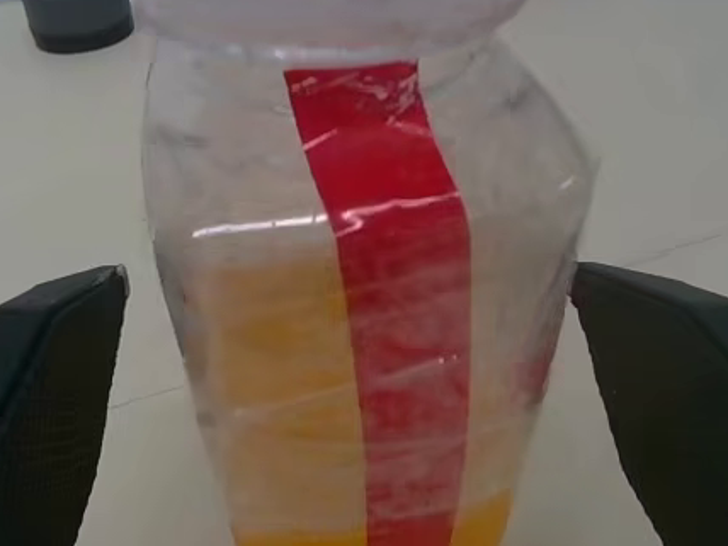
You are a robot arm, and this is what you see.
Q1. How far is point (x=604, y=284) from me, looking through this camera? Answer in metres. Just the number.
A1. 0.082

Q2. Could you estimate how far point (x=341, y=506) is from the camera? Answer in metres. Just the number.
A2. 0.076

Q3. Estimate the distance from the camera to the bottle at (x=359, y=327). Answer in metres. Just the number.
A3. 0.070

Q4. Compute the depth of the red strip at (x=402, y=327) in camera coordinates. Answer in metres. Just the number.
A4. 0.072

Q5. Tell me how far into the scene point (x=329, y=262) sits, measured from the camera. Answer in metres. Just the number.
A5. 0.067

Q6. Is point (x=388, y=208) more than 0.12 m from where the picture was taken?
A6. No.

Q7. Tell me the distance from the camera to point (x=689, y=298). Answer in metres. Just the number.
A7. 0.079

